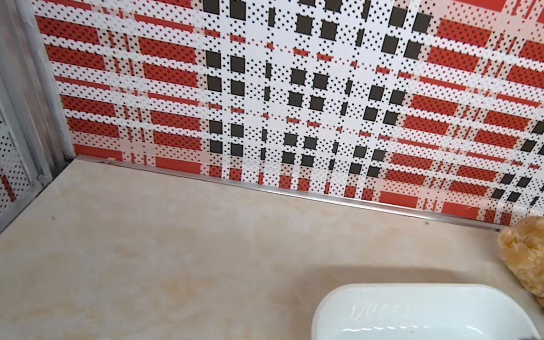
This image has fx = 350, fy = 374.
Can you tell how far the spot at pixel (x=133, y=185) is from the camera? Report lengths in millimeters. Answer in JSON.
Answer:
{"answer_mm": 552}
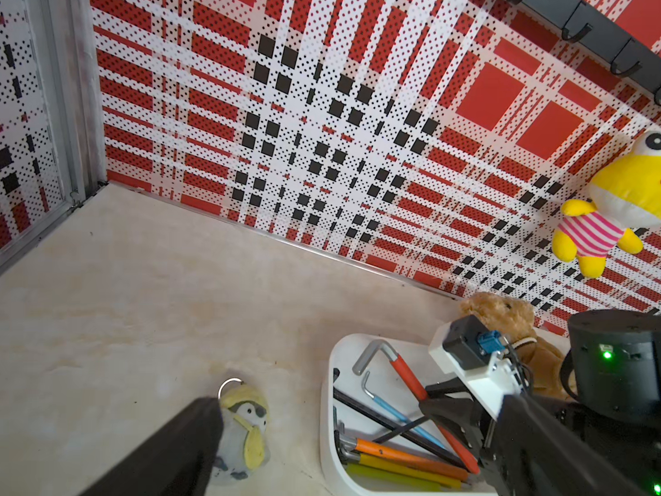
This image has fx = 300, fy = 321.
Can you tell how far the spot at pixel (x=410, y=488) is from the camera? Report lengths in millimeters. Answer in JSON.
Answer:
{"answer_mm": 359}
